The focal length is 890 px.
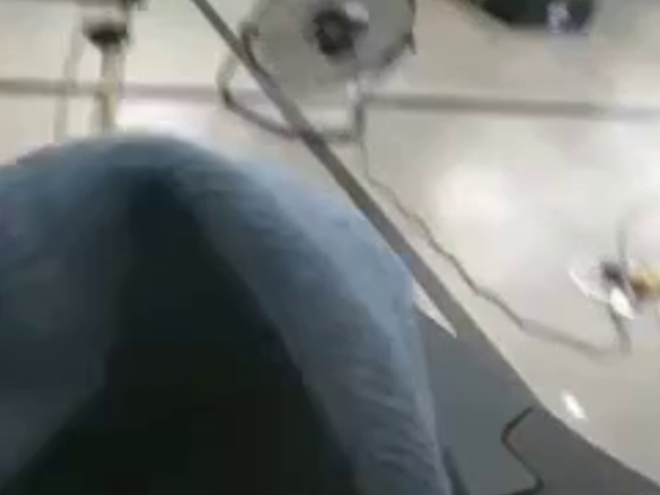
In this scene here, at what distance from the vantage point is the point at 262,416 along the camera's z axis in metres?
0.073

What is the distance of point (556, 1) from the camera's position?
456.8 cm

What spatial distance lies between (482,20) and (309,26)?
192.6cm

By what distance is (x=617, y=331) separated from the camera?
241.4cm

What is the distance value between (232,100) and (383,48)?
54.2cm

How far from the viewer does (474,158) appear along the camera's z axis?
310.3cm

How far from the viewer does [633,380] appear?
2.257 meters

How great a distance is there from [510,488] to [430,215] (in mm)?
2641

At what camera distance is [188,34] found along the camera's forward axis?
3.387 metres

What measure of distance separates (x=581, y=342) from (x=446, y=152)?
3.188ft

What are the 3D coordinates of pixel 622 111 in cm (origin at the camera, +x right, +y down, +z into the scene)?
(125.1, -59.0, 386.1)

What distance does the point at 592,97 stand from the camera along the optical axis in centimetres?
394.7

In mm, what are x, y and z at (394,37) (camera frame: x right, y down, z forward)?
(210, -694, 2901)

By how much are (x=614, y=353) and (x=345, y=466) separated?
94.38 inches

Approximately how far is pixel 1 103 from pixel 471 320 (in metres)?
1.501

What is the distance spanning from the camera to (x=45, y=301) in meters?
0.086

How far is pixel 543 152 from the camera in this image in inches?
129.80

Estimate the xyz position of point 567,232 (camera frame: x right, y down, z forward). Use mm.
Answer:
(737, -52, 2829)
